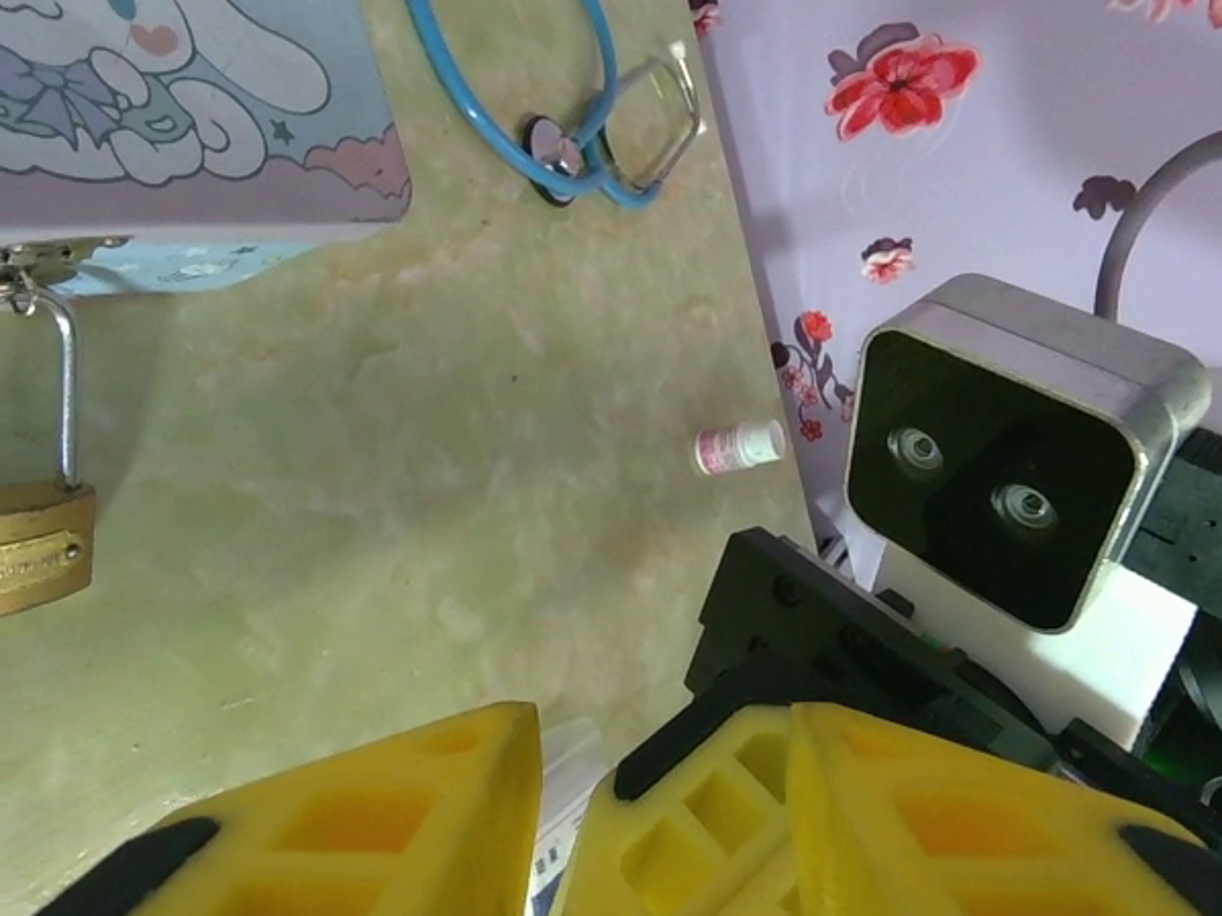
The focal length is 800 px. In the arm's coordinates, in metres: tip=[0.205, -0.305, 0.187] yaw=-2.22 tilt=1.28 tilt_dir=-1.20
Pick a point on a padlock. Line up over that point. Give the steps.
Padlock: at (37, 543)
Going straight down, the gripper lands: left of the picture
Offset right in the picture ~ -0.010 m, after correcting for the viewing angle (in raw pixels, the point is right of the landing spot)
Offset up in the picture ~ 0.038 m
Picture right, in the arm's axes = (cos(yaw), sin(yaw)) = (cos(-2.22), sin(-2.22)) = (-0.605, -0.797)
Picture up, in the arm's axes = (-sin(yaw), cos(yaw)) = (0.797, -0.605)
Move = offset right * picture right + offset up * picture up = -0.010 * (-0.605, -0.797) + 0.038 * (0.797, -0.605) = (0.036, -0.015) m
New position = tip + move = (0.205, -0.305) + (0.036, -0.015) = (0.241, -0.320) m
Distance to move = sqrt(0.036**2 + (-0.015)**2) = 0.039 m
Lined up before moving (within 0.02 m)? 0.039 >= 0.02, so no
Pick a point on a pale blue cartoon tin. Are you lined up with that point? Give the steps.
Pale blue cartoon tin: at (186, 117)
Going straight down, the gripper lands: left of the picture
Offset right in the picture ~ -0.032 m, after correcting for the viewing angle (in raw pixels, the point is right of the landing spot)
Offset up in the picture ~ 0.114 m
Picture right, in the arm's axes = (cos(yaw), sin(yaw)) = (cos(-2.22), sin(-2.22)) = (-0.605, -0.797)
Picture up, in the arm's axes = (-sin(yaw), cos(yaw)) = (0.797, -0.605)
Move = offset right * picture right + offset up * picture up = -0.032 * (-0.605, -0.797) + 0.114 * (0.797, -0.605) = (0.110, -0.043) m
New position = tip + move = (0.205, -0.305) + (0.110, -0.043) = (0.315, -0.348) m
Distance to move = sqrt(0.110**2 + (-0.043)**2) = 0.118 m
Lined up (within 0.02 m)? 0.118 >= 0.02, so no
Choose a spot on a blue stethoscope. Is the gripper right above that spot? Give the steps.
Blue stethoscope: at (553, 147)
Going straight down, the gripper lands: left of the picture
Offset right in the picture ~ 0.149 m
Offset up in the picture ~ 0.294 m
Picture right, in the arm's axes = (cos(yaw), sin(yaw)) = (cos(-2.22), sin(-2.22)) = (-0.605, -0.797)
Picture up, in the arm's axes = (-sin(yaw), cos(yaw)) = (0.797, -0.605)
Move = offset right * picture right + offset up * picture up = 0.149 * (-0.605, -0.797) + 0.294 * (0.797, -0.605) = (0.144, -0.297) m
New position = tip + move = (0.205, -0.305) + (0.144, -0.297) = (0.349, -0.602) m
Distance to move = sqrt(0.144**2 + (-0.297)**2) = 0.330 m
Lined up (within 0.02 m)? 0.330 >= 0.02, so no
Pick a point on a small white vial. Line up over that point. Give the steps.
Small white vial: at (739, 447)
Going straight down, the gripper lands: left of the picture
Offset right in the picture ~ 0.322 m
Offset up in the picture ~ 0.191 m
Picture right, in the arm's axes = (cos(yaw), sin(yaw)) = (cos(-2.22), sin(-2.22)) = (-0.605, -0.797)
Picture up, in the arm's axes = (-sin(yaw), cos(yaw)) = (0.797, -0.605)
Move = offset right * picture right + offset up * picture up = 0.322 * (-0.605, -0.797) + 0.191 * (0.797, -0.605) = (-0.043, -0.372) m
New position = tip + move = (0.205, -0.305) + (-0.043, -0.372) = (0.162, -0.677) m
Distance to move = sqrt((-0.043)**2 + (-0.372)**2) = 0.374 m
Lined up before moving (within 0.02 m)? 0.374 >= 0.02, so no
